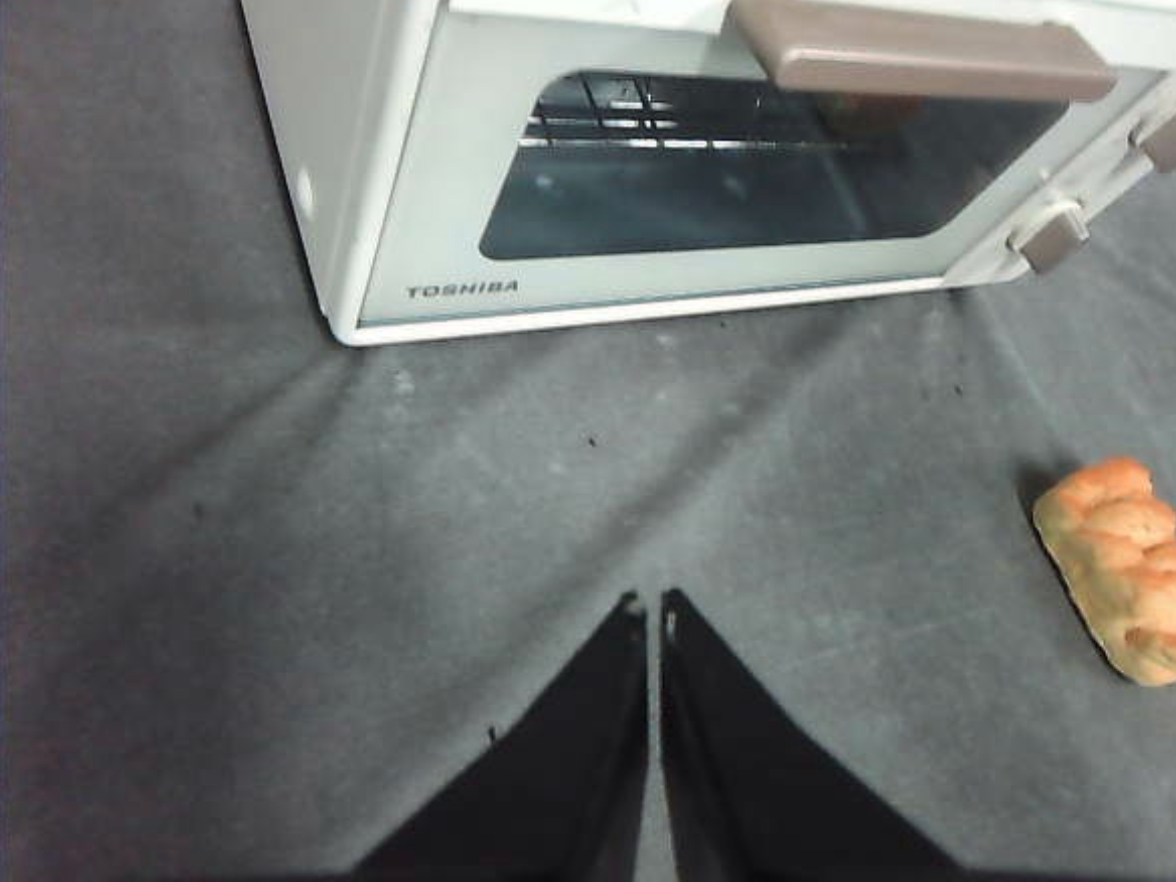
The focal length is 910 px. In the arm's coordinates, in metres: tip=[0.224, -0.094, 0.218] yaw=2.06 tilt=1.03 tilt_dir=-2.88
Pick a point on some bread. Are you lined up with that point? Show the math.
Bread: pixel (1134, 568)
Spot straight below the gripper: (429, 845)
Offset right in the image ~ 0.285 m
Offset up in the image ~ 0.124 m
Image right, in the arm's axes = (cos(yaw), sin(yaw)) = (cos(2.06), sin(2.06)) = (-0.470, 0.883)
Image up, in the arm's axes = (-sin(yaw), cos(yaw)) = (-0.883, -0.470)
Move = offset right * image right + offset up * image up = 0.285 * (-0.470, 0.883) + 0.124 * (-0.883, -0.470) = (-0.243, 0.193) m
Target = tip + move = (0.224, -0.094) + (-0.243, 0.193) = (-0.019, 0.099) m
Length of the move = sqrt((-0.243)**2 + 0.193**2) = 0.310 m
Lined up (within 0.02 m)? 0.310 >= 0.02, so no
